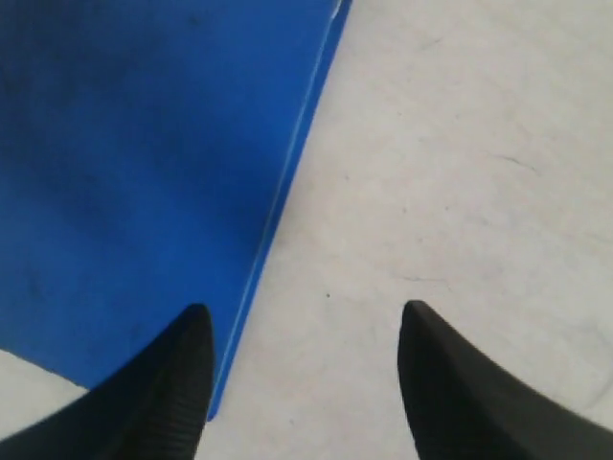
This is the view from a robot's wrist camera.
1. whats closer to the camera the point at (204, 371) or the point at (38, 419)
The point at (204, 371)
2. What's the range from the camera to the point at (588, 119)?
Roughly 13.1 centimetres
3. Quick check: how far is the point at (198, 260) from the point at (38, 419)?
Roughly 10.0 centimetres
